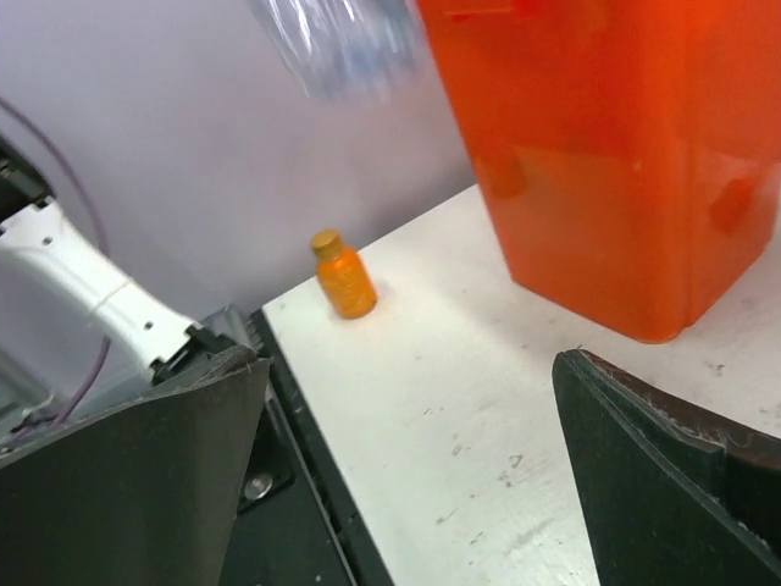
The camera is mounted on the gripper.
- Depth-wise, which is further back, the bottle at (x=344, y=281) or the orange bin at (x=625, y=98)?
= bottle
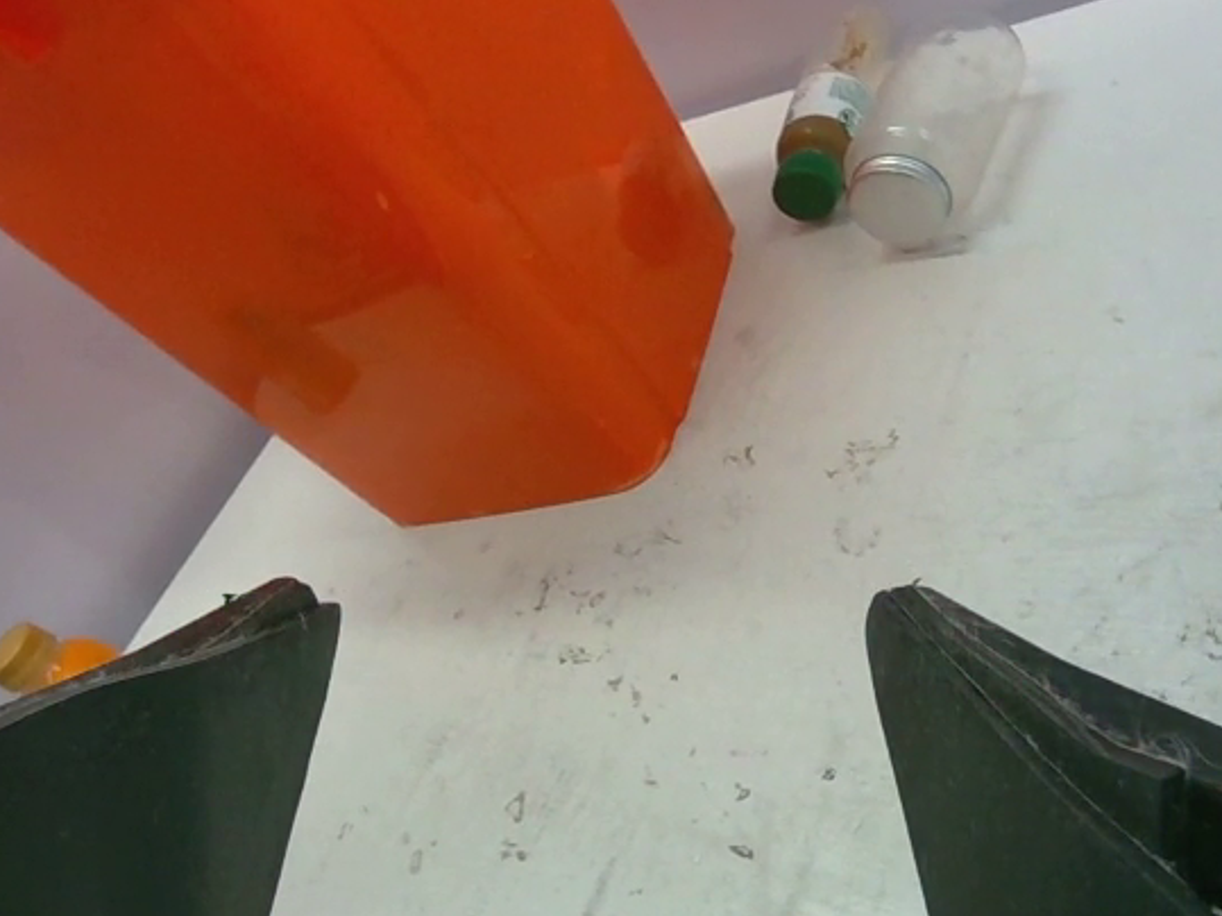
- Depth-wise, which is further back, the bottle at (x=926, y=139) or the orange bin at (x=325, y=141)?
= bottle
